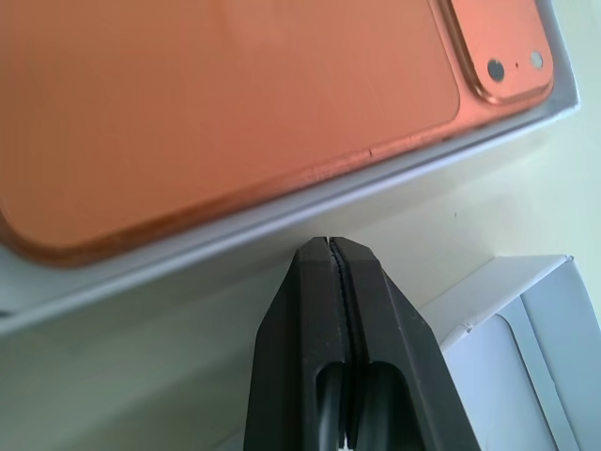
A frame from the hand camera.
Next, the distance between the spot at pixel (x=350, y=263) and the lid at (x=526, y=319). Report lengths in mm. No need to be exact.
Answer: roughly 94mm
What's the range from the camera to the spot at pixel (x=350, y=263) in mm? No need to be exact.
Answer: roughly 76mm
Find the real distance, not the image one, between the spot at pixel (x=492, y=237) and the spot at pixel (x=470, y=55). Report lengths in mm. No need to be exact.
Answer: roughly 63mm
Depth of the lid at (x=526, y=319) from the viewer in mm? No need to be exact.
Answer: roughly 131mm
How far into the scene is the spot at pixel (x=470, y=55), counting from the camera in mm? No need to be exact.
Answer: roughly 119mm
quick check: the spot at pixel (x=362, y=346) or the spot at pixel (x=492, y=237) closer to cam?
Answer: the spot at pixel (x=362, y=346)
